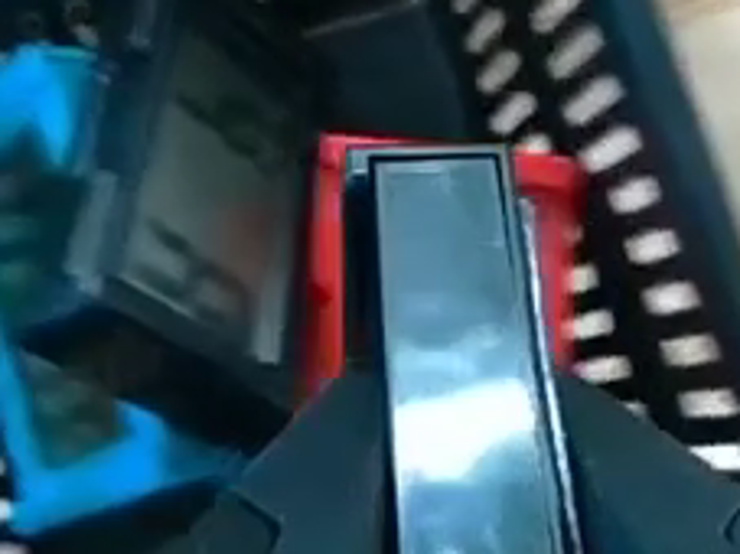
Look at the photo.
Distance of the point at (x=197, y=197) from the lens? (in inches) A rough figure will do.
5
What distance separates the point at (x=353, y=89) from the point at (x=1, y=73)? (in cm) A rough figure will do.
6
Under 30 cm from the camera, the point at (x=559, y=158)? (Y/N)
Y
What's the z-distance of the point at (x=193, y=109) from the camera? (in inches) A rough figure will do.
5
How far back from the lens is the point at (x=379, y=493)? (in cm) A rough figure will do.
8
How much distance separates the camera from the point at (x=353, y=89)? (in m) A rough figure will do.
0.17
